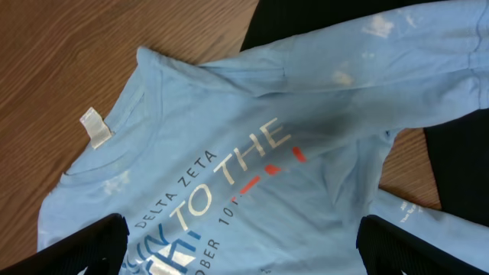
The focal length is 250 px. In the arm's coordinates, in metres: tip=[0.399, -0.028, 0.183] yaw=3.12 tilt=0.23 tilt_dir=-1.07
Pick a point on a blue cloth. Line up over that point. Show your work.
Blue cloth: pixel (260, 129)
Where the gripper would land: (262, 129)
Gap right in the picture ≈ -0.002 m
Gap up in the picture ≈ -0.001 m
Picture right, in the arm's axes = (cos(yaw), sin(yaw)) = (cos(3.12), sin(3.12)) = (-1.000, 0.022)
Picture up, in the arm's axes = (-sin(yaw), cos(yaw)) = (-0.022, -1.000)
Move = gap right × picture right + gap up × picture up = -0.002 × (-1.000, 0.022) + (-0.001) × (-0.022, -1.000) = (0.002, 0.001) m
Target = tip + move = (0.399, -0.028) + (0.002, 0.001) = (0.401, -0.027) m
Length of the move = √(0.002² + 0.001²) = 0.002 m
Lined up already (within 0.02 m)? 0.002 < 0.02, so yes
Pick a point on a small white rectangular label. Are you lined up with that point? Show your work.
Small white rectangular label: pixel (97, 129)
Where the gripper would land: (262, 129)
Gap right in the picture ≈ -0.206 m
Gap up in the picture ≈ -0.008 m
Picture right, in the arm's axes = (cos(yaw), sin(yaw)) = (cos(3.12), sin(3.12)) = (-1.000, 0.022)
Picture up, in the arm's axes = (-sin(yaw), cos(yaw)) = (-0.022, -1.000)
Move = gap right × picture right + gap up × picture up = -0.206 × (-1.000, 0.022) + (-0.008) × (-0.022, -1.000) = (0.206, 0.003) m
Target = tip + move = (0.399, -0.028) + (0.206, 0.003) = (0.605, -0.025) m
Length of the move = √(0.206² + 0.003²) = 0.206 m
Lined up (within 0.02 m)? 0.206 ≥ 0.02, so no
